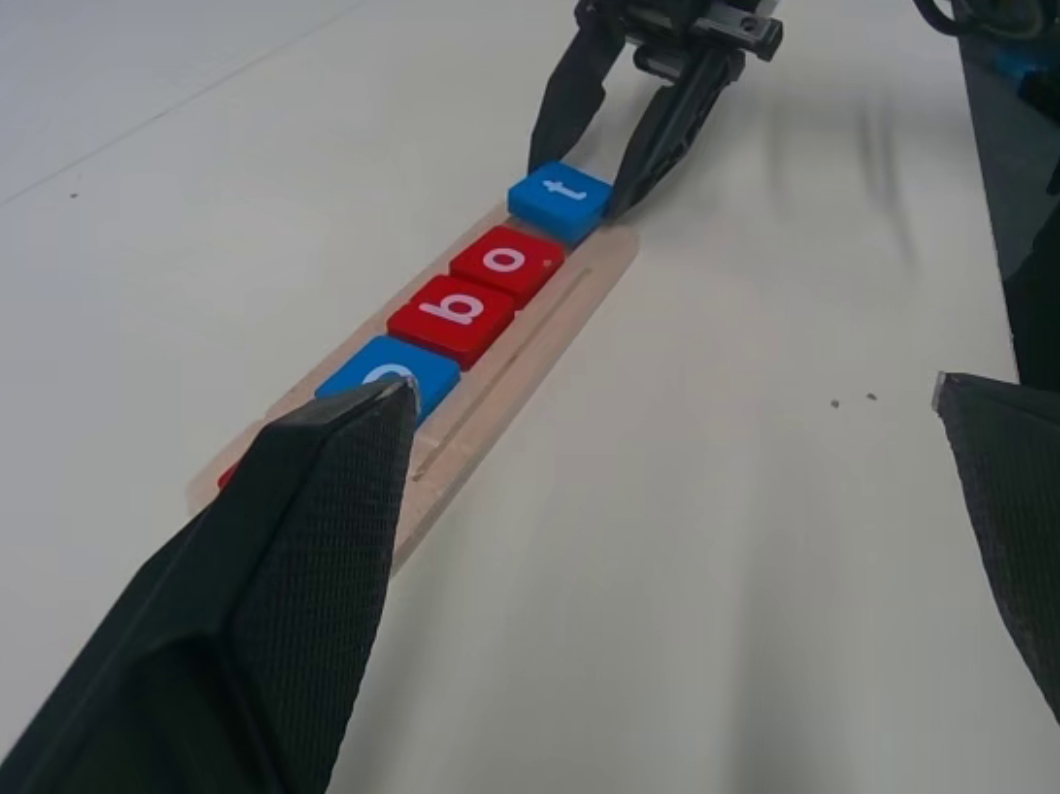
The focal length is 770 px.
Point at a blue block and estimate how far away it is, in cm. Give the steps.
Location: (560, 200)
Endpoints: (522, 181), (600, 220)
Size in pixels = sqrt((600 - 522)^2 + (220 - 181)^2) = 87 px
True size ≈ 3.4 cm
Distance = focal length * true size / size in pixels = 770 * 3.4 / 87 = 30.1 cm
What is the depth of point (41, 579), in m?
0.175
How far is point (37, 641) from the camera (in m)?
0.164
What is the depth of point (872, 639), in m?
0.174
